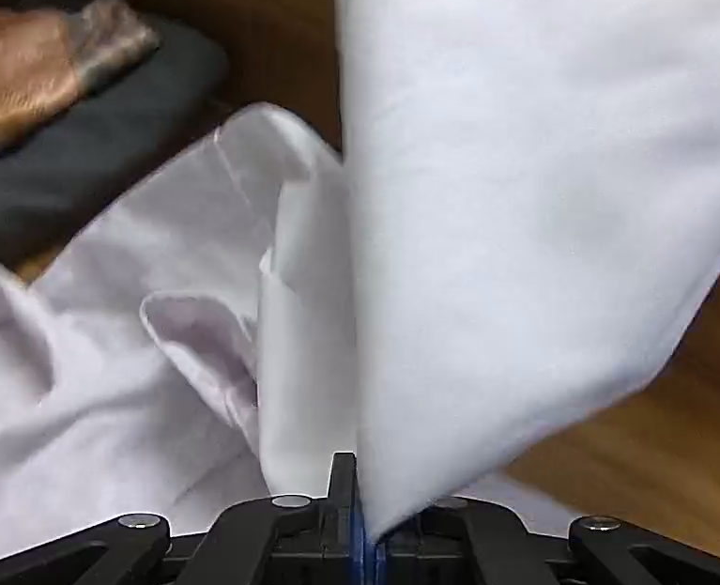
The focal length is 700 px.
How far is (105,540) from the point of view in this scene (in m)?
0.083

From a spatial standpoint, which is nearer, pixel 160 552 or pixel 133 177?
pixel 160 552

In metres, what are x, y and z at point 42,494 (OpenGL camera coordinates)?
(-0.129, -0.081, -0.257)

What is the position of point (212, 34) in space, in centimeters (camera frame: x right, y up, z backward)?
(-10.3, 17.8, -45.7)

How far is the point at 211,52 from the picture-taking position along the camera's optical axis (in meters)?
0.449

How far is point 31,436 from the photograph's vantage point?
0.262 metres

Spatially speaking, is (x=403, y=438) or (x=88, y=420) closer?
(x=403, y=438)

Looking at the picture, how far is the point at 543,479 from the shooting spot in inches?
14.04

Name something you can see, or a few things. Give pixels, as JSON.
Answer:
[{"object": "sleeve", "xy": [585, 85]}, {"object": "white shirt", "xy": [31, 405]}]

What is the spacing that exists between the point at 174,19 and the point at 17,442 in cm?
33.0

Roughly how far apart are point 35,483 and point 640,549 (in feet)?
0.814

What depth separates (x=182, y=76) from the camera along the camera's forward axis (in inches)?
17.13

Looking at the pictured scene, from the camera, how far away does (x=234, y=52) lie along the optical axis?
1.494ft

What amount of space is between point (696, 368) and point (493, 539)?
0.369m

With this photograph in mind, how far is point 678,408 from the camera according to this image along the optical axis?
394 mm

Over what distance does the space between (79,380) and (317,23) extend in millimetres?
256

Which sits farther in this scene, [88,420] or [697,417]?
[697,417]

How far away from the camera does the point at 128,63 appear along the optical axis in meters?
0.425
